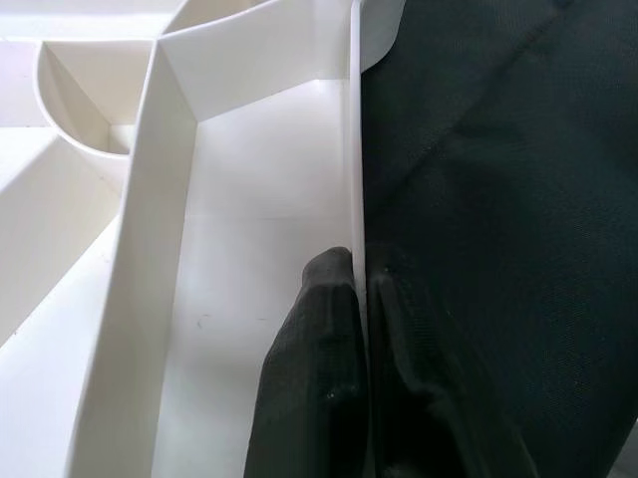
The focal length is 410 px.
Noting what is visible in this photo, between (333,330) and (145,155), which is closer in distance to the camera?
(333,330)

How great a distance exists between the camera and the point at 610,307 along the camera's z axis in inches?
4.84

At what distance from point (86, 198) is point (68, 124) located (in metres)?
0.028

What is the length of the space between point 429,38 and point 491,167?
7.0 cm

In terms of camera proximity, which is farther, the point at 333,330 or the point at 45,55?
the point at 45,55

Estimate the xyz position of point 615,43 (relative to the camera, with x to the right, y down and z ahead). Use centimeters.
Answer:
(12.6, -8.4, 17.3)

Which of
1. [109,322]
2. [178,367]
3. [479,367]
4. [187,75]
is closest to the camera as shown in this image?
[479,367]

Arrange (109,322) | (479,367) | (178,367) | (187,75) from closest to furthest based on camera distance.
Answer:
1. (479,367)
2. (109,322)
3. (178,367)
4. (187,75)

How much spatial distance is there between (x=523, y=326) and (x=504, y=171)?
0.057 m

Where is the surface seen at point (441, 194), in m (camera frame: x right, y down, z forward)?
(0.042, -0.015, 0.143)

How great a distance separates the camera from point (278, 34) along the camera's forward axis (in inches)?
5.63

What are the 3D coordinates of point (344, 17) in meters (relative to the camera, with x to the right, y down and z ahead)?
(0.007, -0.071, 0.129)

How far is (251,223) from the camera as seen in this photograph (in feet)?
0.470

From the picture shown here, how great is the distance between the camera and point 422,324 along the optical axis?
0.063 metres

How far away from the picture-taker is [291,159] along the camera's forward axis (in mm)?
153

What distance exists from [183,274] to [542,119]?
0.479ft

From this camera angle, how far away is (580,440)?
108 mm

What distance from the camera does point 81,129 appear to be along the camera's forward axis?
5.81 inches

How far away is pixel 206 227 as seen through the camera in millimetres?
143

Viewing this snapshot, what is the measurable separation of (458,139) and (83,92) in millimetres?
143

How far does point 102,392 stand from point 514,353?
109 millimetres

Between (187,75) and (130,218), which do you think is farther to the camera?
(187,75)

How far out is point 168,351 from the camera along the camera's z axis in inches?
4.80
